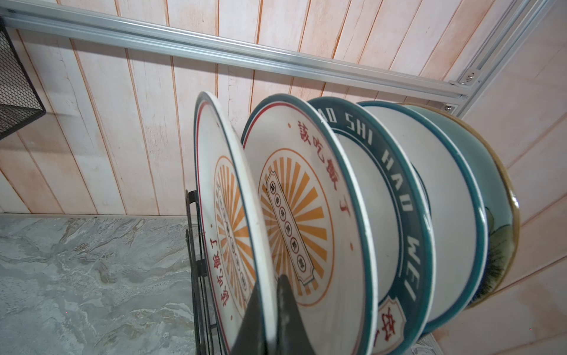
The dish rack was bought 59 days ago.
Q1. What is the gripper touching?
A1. It seems to be at the front plates

Q2. Please report the distance between the lens and the outermost orange-sunburst plate @ column 228, row 209.
A2. approximately 15.6 centimeters

Q3. Camera-to-point at column 155, row 214 range?
A3. approximately 51.8 centimeters

Q4. Where along the depth axis is the point at column 344, row 141, counting from the camera?
A4. approximately 15.7 centimeters

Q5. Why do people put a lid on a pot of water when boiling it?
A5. A lid traps heat, so the water boils faster.

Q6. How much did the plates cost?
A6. I can't tell the price of the plates from a photo.

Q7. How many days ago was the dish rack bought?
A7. The dish rack was bought 59 days ago.

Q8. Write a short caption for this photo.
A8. Patterned plates stand upright in a black rack against a wood-panelled wall.

